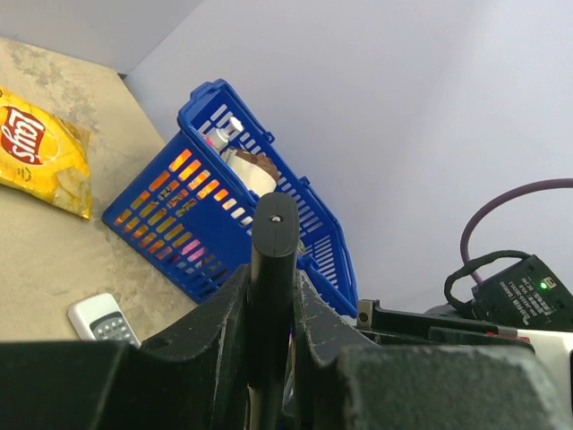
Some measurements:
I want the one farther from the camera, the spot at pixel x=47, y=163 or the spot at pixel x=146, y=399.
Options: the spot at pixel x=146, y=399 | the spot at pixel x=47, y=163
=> the spot at pixel x=47, y=163
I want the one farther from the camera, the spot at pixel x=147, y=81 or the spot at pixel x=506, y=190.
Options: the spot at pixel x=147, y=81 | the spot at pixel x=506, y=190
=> the spot at pixel x=147, y=81
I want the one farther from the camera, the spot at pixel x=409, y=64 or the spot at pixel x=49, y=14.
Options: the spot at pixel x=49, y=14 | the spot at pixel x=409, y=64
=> the spot at pixel x=409, y=64
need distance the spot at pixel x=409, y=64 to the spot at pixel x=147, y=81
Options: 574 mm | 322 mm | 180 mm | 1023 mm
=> 574 mm
